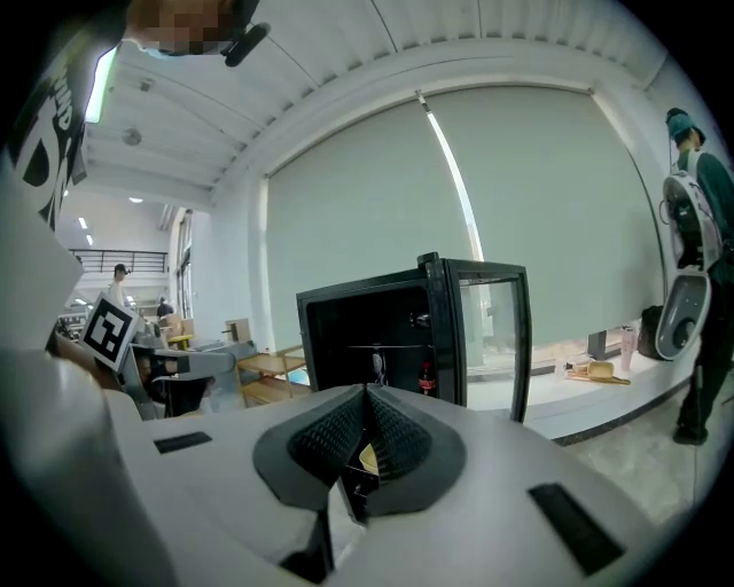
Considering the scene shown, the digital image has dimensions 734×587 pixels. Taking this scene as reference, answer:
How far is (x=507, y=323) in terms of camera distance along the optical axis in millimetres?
392

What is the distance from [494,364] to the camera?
37.4 centimetres

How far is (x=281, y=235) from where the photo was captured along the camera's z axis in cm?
148.5

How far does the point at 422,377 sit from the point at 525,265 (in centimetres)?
85.1

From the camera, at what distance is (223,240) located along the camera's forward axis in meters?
1.677

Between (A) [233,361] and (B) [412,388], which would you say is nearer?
(A) [233,361]

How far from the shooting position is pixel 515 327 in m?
0.408

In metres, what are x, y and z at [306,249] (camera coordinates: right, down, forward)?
(-0.508, -0.383, 1.356)

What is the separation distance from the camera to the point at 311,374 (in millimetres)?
451

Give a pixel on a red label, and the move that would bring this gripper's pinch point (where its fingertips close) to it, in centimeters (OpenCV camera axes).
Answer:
[428, 378], offset (21.7, 23.9, 44.9)

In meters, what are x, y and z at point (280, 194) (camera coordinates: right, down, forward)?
(-0.901, -1.040, 1.513)

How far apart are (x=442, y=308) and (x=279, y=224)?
174.4 cm

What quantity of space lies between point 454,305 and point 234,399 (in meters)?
1.661

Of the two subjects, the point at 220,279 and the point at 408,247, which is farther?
the point at 220,279

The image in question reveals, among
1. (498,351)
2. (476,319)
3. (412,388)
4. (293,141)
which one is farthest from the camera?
(293,141)

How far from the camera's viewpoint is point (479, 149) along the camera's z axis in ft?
2.641

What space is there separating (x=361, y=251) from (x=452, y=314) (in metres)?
0.997

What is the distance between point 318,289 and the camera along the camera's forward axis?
1.409 feet
